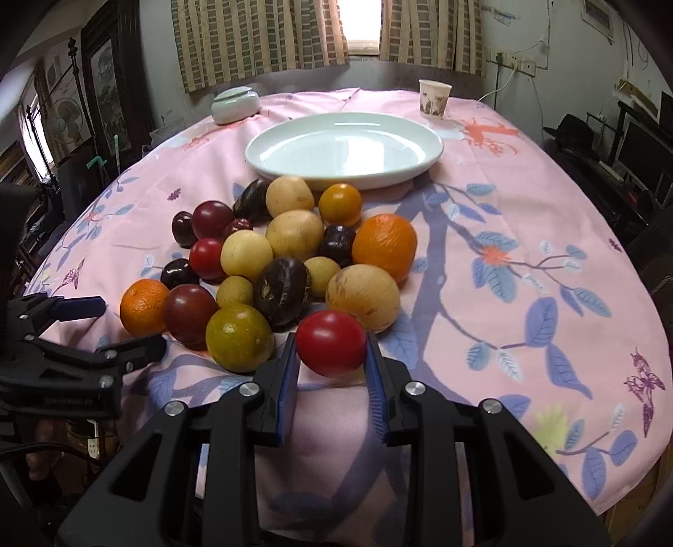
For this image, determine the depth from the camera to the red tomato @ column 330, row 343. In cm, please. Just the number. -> 10.0
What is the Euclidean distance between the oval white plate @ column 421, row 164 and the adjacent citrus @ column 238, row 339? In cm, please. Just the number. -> 22.1
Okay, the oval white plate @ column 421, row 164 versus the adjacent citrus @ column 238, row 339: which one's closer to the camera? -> adjacent citrus
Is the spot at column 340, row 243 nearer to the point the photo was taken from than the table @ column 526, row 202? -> Yes
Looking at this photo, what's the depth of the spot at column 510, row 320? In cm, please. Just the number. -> 14.1
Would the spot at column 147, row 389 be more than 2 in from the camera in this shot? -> Yes
